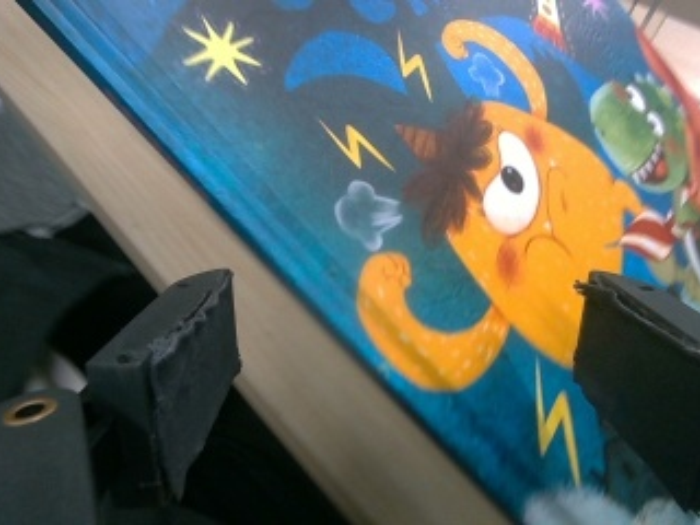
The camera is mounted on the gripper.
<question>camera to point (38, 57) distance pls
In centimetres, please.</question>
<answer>About 26.3 centimeters from the camera.</answer>
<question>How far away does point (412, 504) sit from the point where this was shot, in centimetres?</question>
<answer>Approximately 13.7 centimeters.</answer>
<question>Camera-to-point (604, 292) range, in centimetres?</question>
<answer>Maybe 8.8 centimeters.</answer>
